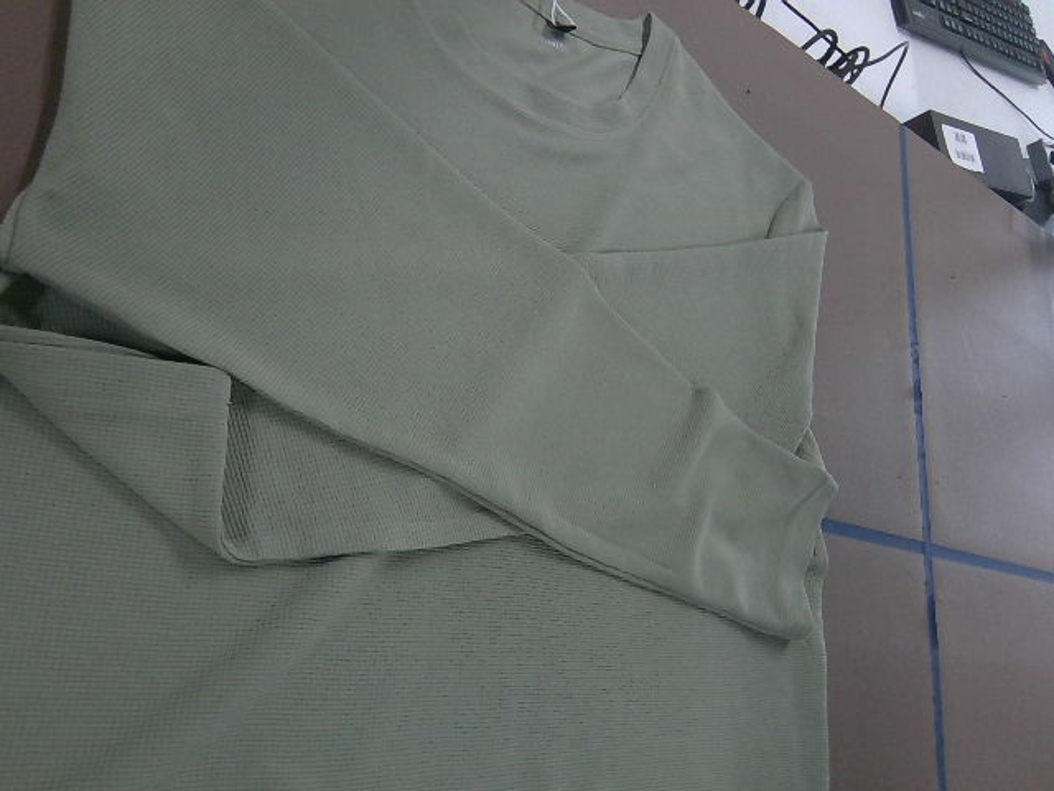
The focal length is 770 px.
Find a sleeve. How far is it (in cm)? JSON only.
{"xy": [284, 234], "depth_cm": 35.1}
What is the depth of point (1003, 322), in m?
0.77
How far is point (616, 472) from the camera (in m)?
0.43
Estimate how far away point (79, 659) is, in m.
0.27
